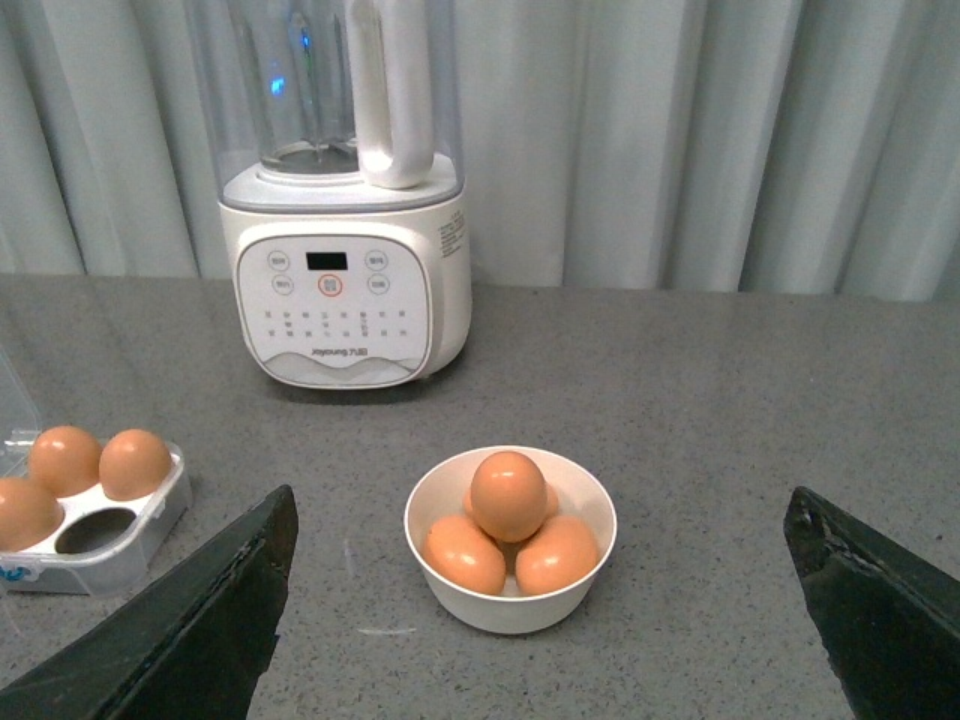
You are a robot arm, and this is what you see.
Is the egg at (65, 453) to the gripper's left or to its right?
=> left
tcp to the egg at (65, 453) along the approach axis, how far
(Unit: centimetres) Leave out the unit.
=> 22.0
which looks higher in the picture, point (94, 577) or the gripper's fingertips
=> the gripper's fingertips
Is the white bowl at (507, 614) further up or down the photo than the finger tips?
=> down
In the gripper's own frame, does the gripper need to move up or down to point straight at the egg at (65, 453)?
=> down
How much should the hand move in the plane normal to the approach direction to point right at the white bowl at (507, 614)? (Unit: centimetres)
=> right: 0.5 and down: 19.0
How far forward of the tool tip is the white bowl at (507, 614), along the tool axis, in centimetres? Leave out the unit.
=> 12.4
